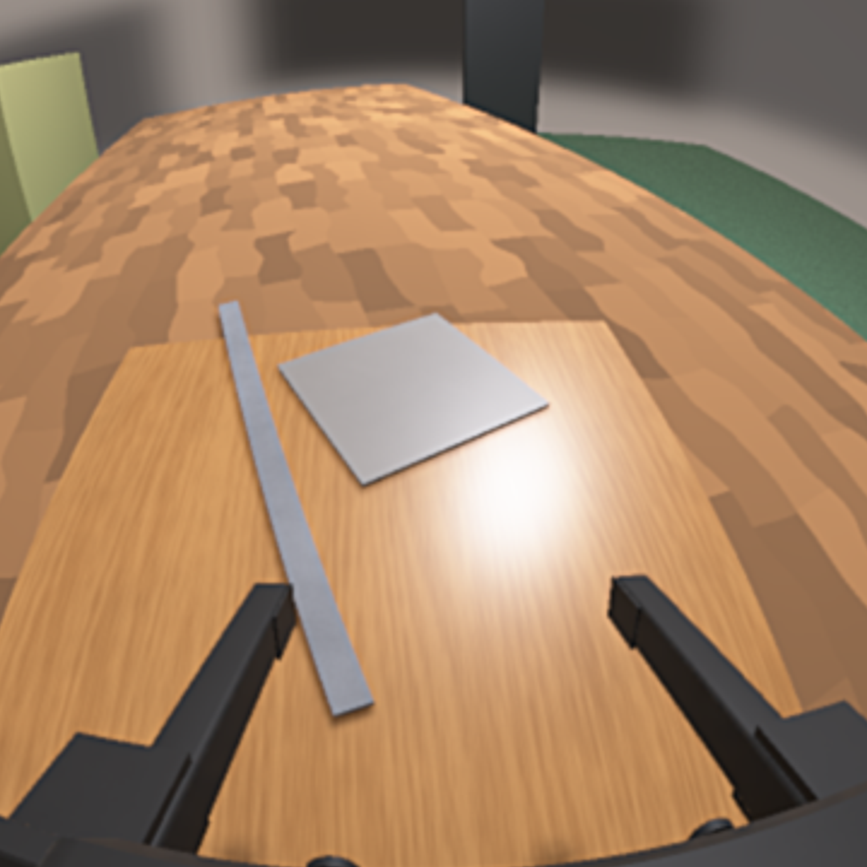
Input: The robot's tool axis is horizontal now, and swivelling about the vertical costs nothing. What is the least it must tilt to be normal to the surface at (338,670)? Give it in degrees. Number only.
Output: 90
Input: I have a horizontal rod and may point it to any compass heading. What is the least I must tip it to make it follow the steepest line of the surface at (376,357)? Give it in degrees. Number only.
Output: 0
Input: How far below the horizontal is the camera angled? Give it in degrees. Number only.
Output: 42
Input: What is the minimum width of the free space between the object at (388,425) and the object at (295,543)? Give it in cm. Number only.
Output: 1
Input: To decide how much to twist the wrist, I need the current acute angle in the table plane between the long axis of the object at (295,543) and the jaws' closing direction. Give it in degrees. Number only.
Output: 68
